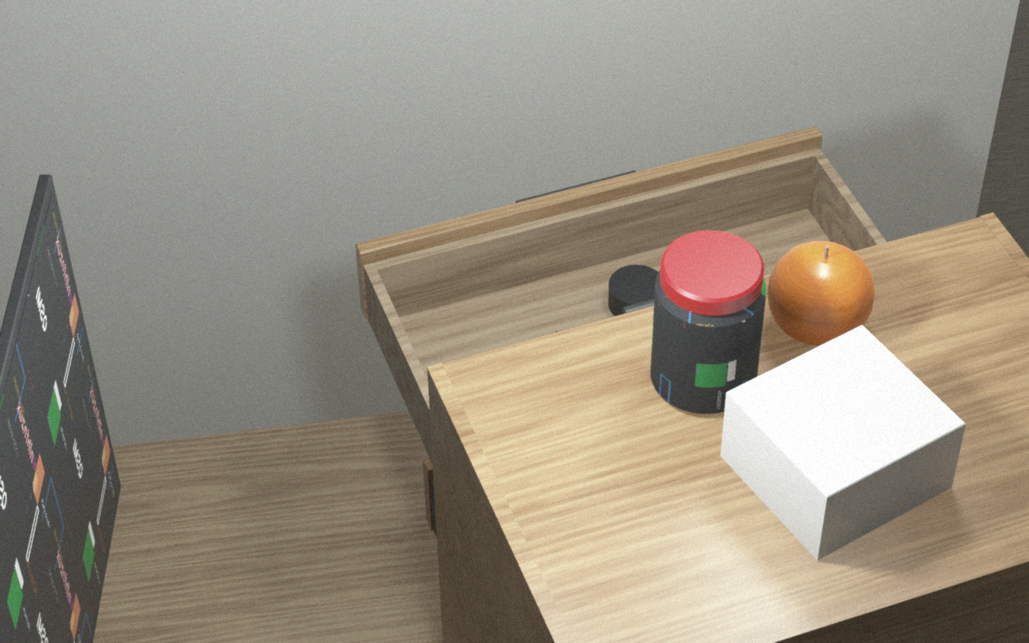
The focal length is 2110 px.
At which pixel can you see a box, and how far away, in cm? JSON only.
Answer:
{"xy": [841, 440], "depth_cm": 124.5}

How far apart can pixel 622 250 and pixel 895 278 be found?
0.305 metres

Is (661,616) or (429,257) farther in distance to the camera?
(429,257)

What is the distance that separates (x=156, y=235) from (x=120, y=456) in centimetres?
31.7

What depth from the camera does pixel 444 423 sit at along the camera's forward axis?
1365mm

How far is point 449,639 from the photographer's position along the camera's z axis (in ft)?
5.105

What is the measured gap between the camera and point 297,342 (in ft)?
7.104

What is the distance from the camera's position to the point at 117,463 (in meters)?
1.777

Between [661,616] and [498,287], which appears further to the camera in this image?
[498,287]

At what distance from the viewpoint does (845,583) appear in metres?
1.247

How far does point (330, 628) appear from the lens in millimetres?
1657

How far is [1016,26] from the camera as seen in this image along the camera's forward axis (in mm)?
2794

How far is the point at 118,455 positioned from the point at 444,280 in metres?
0.352

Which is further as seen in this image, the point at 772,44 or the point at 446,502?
the point at 772,44

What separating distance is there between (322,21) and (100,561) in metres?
0.580

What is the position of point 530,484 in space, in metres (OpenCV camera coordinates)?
(0.010, 0.100, 1.302)

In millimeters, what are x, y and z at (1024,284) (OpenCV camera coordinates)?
(343, -25, 1419)

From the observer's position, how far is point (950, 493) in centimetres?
129.4
